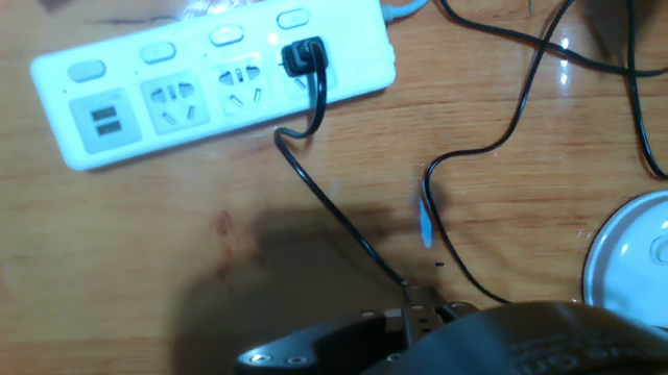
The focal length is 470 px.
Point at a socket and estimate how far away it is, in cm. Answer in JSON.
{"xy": [172, 92], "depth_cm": 28.8}
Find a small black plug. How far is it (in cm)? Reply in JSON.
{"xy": [297, 57], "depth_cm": 29.3}
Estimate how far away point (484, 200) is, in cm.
36.7
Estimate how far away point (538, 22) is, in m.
0.356
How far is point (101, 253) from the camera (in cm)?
32.3
